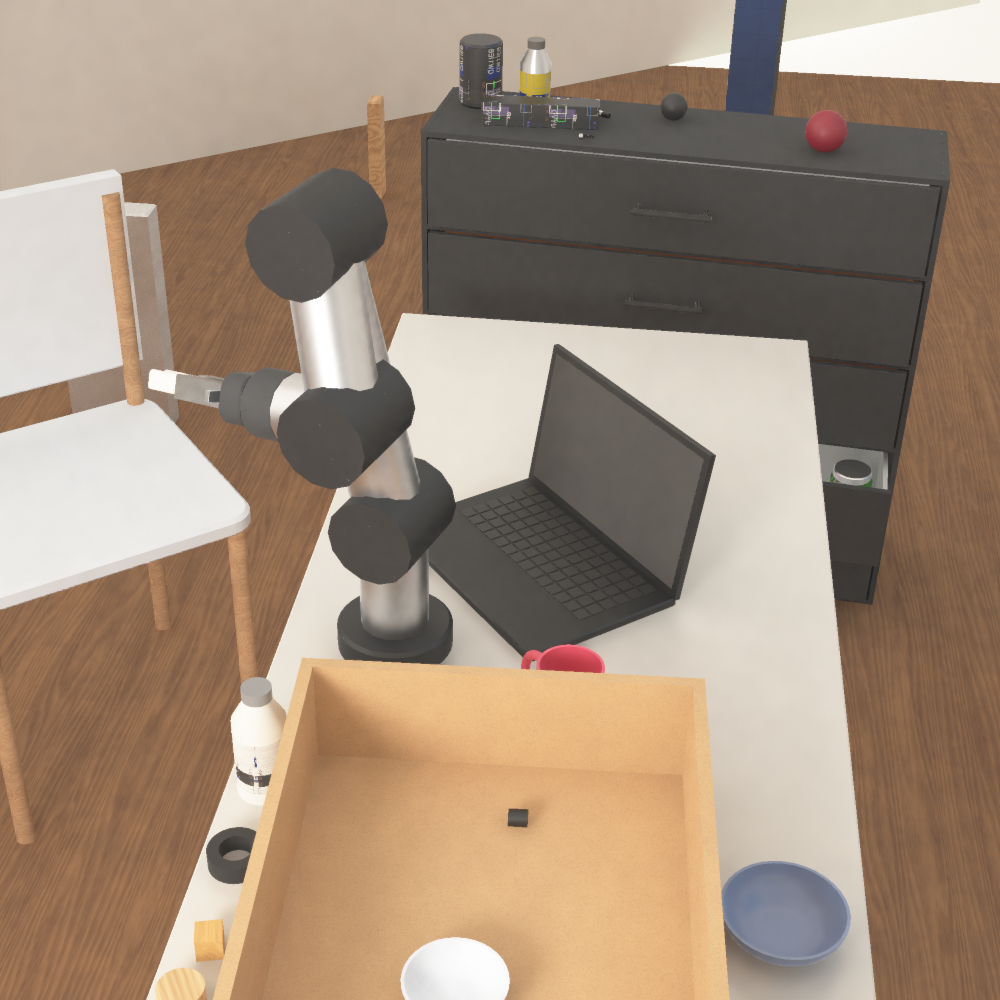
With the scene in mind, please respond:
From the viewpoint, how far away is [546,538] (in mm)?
1947

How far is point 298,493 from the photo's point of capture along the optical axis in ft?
10.499

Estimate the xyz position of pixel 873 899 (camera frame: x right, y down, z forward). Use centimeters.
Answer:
(54.7, 58.5, 231.7)

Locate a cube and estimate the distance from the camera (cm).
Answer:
[209,940], 139.4 cm

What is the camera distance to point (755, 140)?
260.2cm

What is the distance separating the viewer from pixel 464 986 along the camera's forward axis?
4.523ft

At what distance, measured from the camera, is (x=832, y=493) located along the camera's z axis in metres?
2.662

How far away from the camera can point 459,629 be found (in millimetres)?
1813

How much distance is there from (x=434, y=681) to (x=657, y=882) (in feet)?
0.950

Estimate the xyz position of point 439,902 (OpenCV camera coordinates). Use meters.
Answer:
(-0.056, 0.373, 1.464)

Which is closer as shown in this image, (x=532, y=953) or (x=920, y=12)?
(x=532, y=953)

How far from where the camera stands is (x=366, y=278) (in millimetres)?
1566

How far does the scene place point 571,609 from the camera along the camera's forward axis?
5.993ft

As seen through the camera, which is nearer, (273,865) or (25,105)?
(273,865)

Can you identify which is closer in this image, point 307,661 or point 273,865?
point 273,865

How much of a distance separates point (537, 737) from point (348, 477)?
0.325 meters

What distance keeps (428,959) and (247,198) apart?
133.70 inches

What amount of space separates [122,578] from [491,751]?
59.42 inches
